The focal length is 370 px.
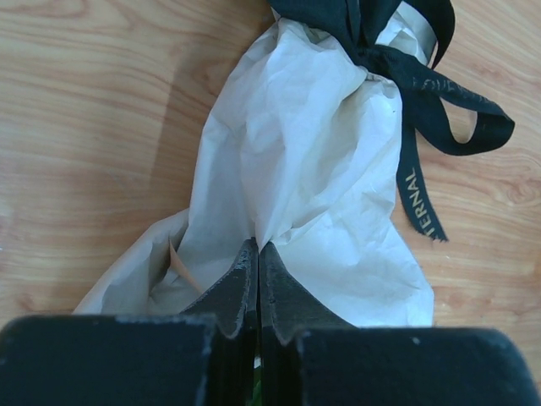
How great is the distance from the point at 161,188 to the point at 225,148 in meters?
0.048

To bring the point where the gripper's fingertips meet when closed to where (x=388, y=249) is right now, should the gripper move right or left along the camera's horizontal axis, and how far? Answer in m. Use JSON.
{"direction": "right", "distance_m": 0.063}

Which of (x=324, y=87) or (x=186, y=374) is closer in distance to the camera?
(x=186, y=374)

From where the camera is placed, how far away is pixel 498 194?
310 millimetres

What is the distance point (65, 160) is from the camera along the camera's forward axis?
151 mm

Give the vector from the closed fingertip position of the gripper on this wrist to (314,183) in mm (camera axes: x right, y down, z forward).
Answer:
(23, -27, 4)

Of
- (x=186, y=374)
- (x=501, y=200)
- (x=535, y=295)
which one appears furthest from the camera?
(x=535, y=295)

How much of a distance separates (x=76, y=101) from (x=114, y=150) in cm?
2.5

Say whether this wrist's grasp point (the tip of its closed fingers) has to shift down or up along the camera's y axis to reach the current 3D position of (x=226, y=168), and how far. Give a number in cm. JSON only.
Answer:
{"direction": "up", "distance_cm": 3.2}

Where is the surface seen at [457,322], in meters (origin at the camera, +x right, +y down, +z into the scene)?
(0.159, 0.102, 0.310)

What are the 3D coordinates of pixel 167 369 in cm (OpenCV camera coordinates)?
(-0.9, 1.4, 3.0)

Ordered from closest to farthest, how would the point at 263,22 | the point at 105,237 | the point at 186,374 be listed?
the point at 186,374, the point at 105,237, the point at 263,22

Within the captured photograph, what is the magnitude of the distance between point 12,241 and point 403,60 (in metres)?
0.191

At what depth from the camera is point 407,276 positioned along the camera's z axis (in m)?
0.183

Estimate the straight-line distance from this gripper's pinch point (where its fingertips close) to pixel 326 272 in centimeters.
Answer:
3.4

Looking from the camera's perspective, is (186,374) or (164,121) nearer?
(186,374)

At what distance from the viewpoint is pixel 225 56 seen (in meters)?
0.177

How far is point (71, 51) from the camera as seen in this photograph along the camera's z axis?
0.478ft

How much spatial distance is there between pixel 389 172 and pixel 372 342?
15.8cm

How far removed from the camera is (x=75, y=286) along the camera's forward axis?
160 millimetres

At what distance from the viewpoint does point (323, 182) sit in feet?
0.504

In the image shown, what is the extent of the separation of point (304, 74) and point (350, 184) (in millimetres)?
49

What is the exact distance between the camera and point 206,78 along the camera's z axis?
0.573 feet

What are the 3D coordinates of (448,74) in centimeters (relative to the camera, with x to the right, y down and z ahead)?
(12.4, -9.0, 25.7)

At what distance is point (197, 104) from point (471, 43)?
0.694 ft

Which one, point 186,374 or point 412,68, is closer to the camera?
point 186,374

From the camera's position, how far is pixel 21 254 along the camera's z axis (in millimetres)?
148
